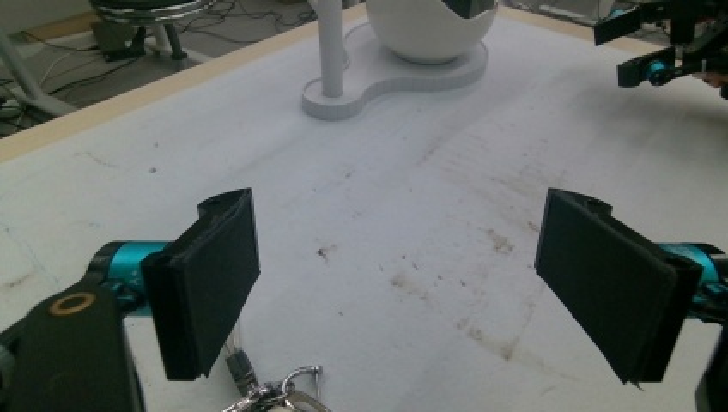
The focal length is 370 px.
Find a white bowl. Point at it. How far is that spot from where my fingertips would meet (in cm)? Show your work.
Where the fingertips would meet: at (395, 230), depth ~ 11.4 cm
White bowl: at (418, 28), depth ~ 34.9 cm
Forward = object depth - fingertip depth = 34.9 - 11.4 = 23.5 cm
Right of the fingertips ~ 4.1 cm
Down from the fingertips ~ -17.5 cm
Straight-line distance = sqrt(forward**2 + right**2 + down**2) = sqrt(23.5**2 + 4.1**2 + (-17.5)**2) = 29.6 cm
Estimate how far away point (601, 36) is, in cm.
37.6
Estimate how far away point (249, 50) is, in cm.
47.4
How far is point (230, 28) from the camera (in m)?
2.034
